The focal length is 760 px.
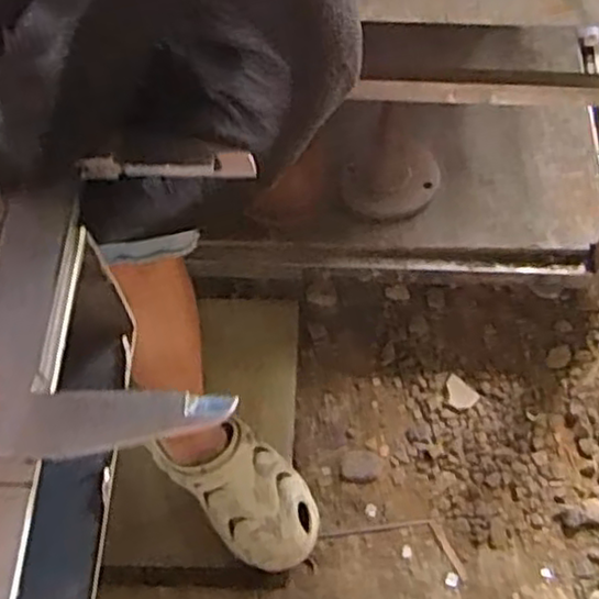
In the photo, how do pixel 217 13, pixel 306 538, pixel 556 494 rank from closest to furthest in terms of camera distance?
pixel 217 13, pixel 306 538, pixel 556 494

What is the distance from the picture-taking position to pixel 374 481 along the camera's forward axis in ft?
3.384

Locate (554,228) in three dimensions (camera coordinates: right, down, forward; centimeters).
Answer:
(36.7, -10.3, 107.4)

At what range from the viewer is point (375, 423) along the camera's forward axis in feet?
3.523

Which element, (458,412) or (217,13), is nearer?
(217,13)

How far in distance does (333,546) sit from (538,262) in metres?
0.479

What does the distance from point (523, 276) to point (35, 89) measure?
944mm

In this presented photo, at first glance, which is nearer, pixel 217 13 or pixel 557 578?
pixel 217 13

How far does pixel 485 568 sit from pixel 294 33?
918 mm

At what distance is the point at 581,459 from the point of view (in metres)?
1.030

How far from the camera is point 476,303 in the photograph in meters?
1.151

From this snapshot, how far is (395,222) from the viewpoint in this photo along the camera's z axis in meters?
1.077

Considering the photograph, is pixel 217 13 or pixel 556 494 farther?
pixel 556 494

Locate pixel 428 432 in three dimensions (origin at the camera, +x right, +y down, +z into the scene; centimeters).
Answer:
(18.3, 18.9, 106.0)

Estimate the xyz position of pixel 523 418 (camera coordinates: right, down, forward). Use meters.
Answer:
(0.322, 0.170, 1.063)

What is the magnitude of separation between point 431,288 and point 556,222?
208mm

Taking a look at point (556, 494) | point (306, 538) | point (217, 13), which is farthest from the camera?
point (556, 494)

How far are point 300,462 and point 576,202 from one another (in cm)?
54.8

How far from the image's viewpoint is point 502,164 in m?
1.134

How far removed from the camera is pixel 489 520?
0.992 metres

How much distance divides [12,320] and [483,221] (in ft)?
3.201

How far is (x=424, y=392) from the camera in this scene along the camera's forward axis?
3.577 feet

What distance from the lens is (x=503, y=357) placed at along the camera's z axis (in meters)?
1.110
